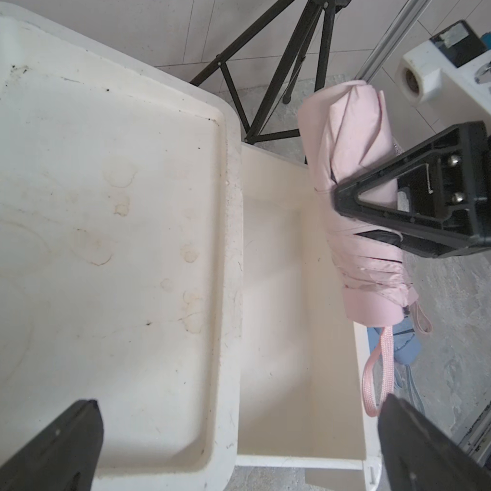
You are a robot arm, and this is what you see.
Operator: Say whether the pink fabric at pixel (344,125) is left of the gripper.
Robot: no
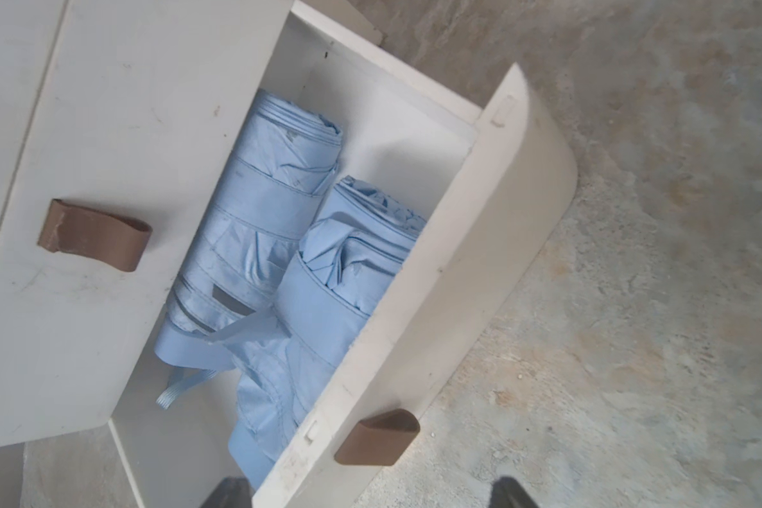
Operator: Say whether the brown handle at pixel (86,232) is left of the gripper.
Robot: yes
